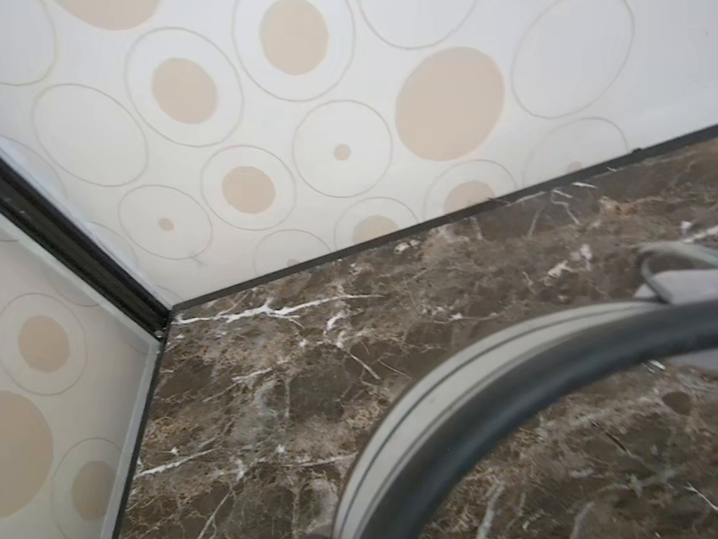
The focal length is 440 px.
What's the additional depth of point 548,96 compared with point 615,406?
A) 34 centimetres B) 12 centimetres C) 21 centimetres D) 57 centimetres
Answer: B) 12 centimetres
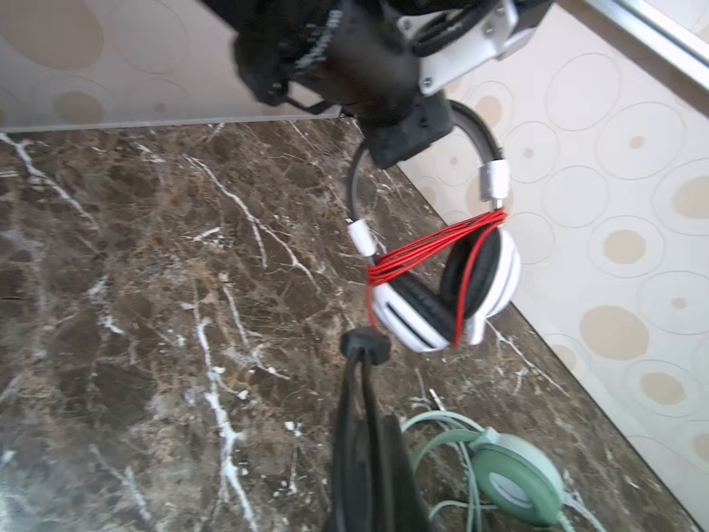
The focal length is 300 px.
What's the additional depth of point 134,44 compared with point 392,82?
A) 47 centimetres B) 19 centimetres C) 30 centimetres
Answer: C) 30 centimetres
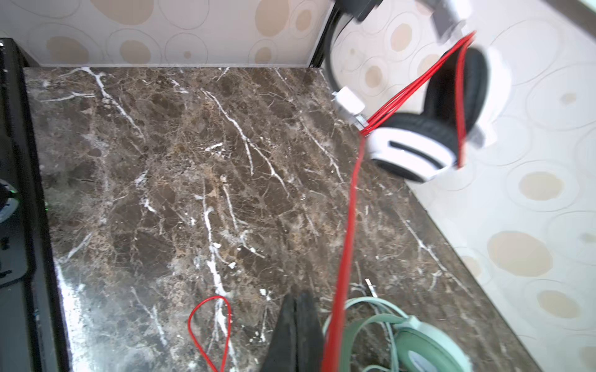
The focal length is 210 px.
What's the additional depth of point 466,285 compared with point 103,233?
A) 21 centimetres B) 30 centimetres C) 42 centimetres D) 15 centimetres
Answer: A) 21 centimetres
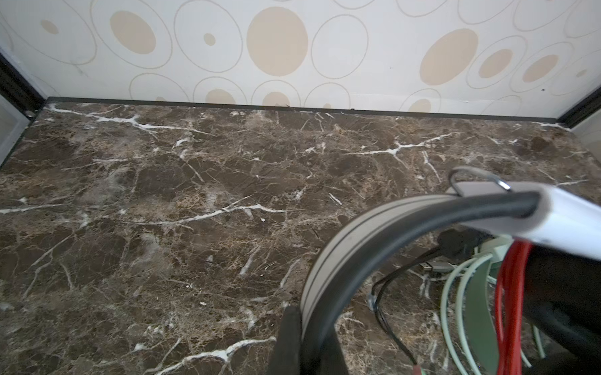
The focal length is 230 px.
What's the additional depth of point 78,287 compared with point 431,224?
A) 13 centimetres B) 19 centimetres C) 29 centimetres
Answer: B) 19 centimetres
